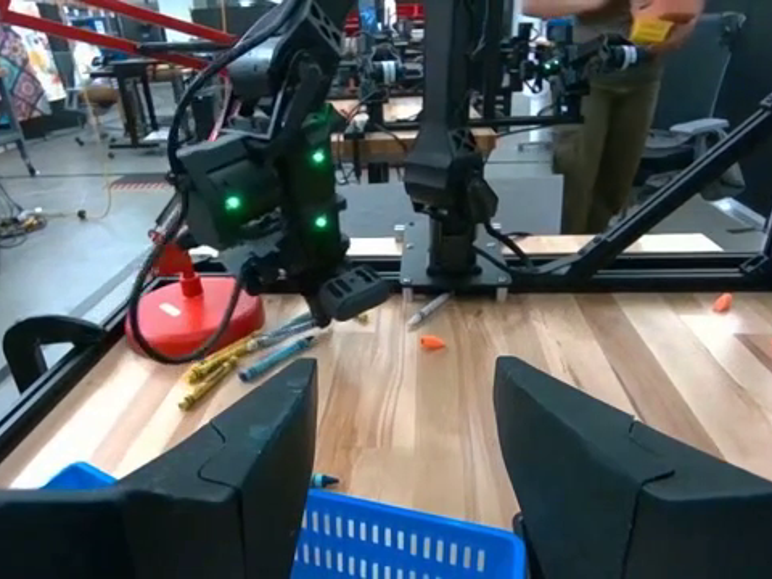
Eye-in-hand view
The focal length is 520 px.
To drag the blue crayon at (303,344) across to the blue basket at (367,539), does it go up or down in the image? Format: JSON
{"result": "down"}
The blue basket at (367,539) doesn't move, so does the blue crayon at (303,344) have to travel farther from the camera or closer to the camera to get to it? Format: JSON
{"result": "closer"}
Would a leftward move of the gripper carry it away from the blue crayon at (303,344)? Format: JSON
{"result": false}
